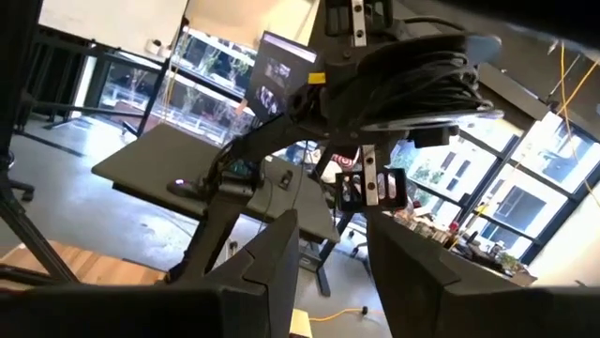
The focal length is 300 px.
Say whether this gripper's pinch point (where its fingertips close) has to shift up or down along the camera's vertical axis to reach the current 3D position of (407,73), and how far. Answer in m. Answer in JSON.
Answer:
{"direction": "up", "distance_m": 0.070}

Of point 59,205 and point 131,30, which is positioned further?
point 131,30

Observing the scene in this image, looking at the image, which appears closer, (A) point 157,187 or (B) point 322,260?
(A) point 157,187

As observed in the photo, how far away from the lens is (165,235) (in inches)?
85.70

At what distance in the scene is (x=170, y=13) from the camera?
8.655 ft

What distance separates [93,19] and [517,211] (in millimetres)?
5340

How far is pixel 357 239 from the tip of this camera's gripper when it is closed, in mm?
3610

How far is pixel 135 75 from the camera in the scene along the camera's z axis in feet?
9.556

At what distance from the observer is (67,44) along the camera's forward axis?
2.188m

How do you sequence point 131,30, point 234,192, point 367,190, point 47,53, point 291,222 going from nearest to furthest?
1. point 291,222
2. point 367,190
3. point 234,192
4. point 47,53
5. point 131,30

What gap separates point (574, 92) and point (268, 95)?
4.110 metres

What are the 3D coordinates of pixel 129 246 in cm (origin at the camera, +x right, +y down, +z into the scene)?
(-111.8, 48.4, 191.1)

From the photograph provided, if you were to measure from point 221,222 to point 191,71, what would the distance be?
2954 mm

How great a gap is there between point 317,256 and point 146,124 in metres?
2.152

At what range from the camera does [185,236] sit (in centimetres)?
225.8

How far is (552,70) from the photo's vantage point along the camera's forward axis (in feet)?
11.274

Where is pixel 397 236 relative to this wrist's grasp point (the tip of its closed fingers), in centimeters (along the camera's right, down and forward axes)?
(1.4, -0.1, -2.8)

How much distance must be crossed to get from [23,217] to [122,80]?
2.858 m

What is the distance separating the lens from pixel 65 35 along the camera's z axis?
86.31 inches

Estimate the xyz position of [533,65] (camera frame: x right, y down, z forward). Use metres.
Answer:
(2.587, -1.188, 3.396)

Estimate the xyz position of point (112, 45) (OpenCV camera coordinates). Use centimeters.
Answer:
(-157.2, -101.0, 243.2)

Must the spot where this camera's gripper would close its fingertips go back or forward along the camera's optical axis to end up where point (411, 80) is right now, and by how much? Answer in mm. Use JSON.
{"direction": "forward", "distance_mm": 51}

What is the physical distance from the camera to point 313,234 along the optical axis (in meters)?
1.000

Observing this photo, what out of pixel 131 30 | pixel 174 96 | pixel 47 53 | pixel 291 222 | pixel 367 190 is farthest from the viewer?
pixel 174 96

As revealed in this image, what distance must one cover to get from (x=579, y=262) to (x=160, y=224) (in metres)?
5.379

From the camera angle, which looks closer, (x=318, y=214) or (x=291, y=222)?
(x=291, y=222)

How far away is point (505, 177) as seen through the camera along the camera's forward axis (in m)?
4.051
